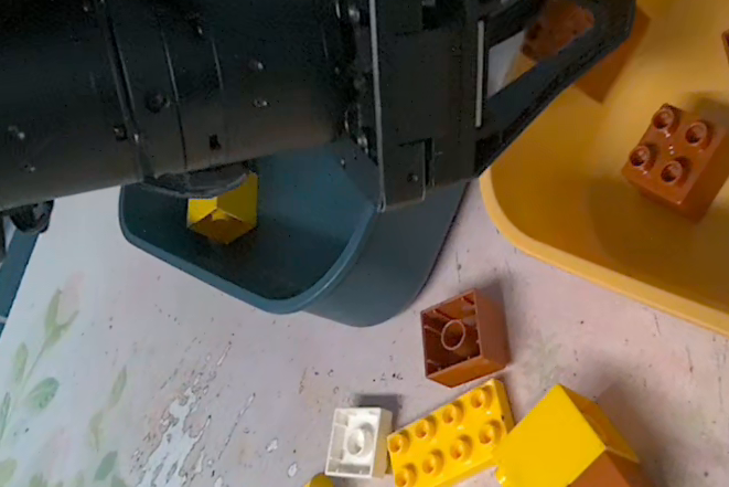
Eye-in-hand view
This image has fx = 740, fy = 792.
(1) Would the left-right distance between the brown lego at pixel (685, 152) and the yellow lego at pixel (450, 443) start shrinking if the brown lego at pixel (685, 152) rolled toward the right of the picture?
A) no
B) yes
Solution: A
(2) Would nudging the brown lego at pixel (685, 152) leftward in the camera's view give it more room from the yellow lego at pixel (450, 443)?
A) no
B) yes
Solution: A
(3) If the photo were flipped vertically, which side would the yellow brick at pixel (560, 437) be on, right or left?
A) left
B) right
Solution: B
(4) If pixels are streamed from the bottom row upward, does the yellow lego at pixel (450, 443) arrive after the brown lego at pixel (685, 152)?
A) yes
B) no
Solution: B
